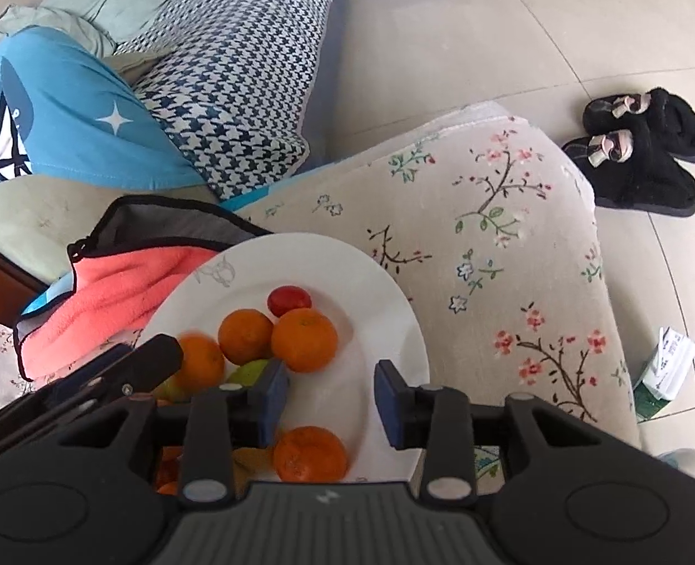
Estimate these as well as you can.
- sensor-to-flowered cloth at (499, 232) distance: 21 centimeters.
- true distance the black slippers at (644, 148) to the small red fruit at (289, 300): 52 centimeters.
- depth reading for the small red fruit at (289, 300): 22 centimeters.
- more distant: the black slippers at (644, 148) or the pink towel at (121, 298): The black slippers.
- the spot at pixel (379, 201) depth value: 26 centimeters.
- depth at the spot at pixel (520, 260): 20 centimeters.
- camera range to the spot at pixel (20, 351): 30 centimeters.
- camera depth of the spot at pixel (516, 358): 18 centimeters.
